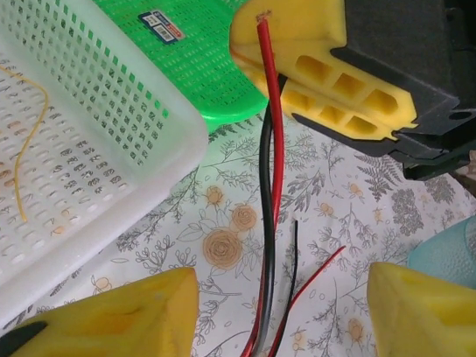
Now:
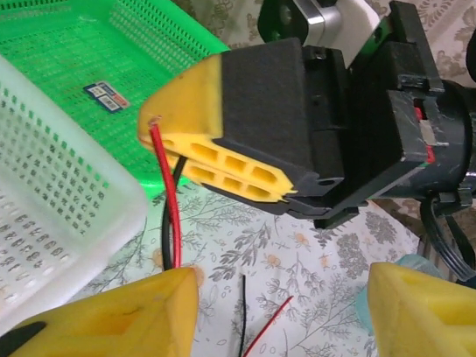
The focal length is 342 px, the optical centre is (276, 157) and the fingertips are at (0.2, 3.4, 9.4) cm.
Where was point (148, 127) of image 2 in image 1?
[256, 23]
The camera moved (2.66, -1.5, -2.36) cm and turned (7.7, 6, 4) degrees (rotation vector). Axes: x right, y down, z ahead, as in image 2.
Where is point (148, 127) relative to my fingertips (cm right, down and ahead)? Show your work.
Match in image 1: (256, 23)
Lens distortion: small
With the camera's turn undone = (256, 23) rotated by (-7.7, -6, -4) degrees = (214, 75)
Disparity in x = 214 - 148 = 66 px
Pixels from centre = 214 - 276 = -62 px
Depth = (focal length * move right - pixels from centre * move ahead) / disparity = (342 * 2.66 - (-62) * (-2.36)) / 66 = (909.72 - 146.32) / 66 = 763.4 / 66 = 11.6 cm
Right of the camera = (x - centre x) * depth / focal length = (148 - 276) * 11.6 / 342 = -4.3 cm
Down from the camera = (y - centre y) * depth / focal length = (127 - 157) * 11.6 / 342 = -1.0 cm
Offset = (right, down, depth) - fingertips = (-4.3, -1.0, 11.6) - (0.2, 3.4, 9.4) = (-4.5, -4.4, 2.2) cm
Is that point where the fingertips would close? no
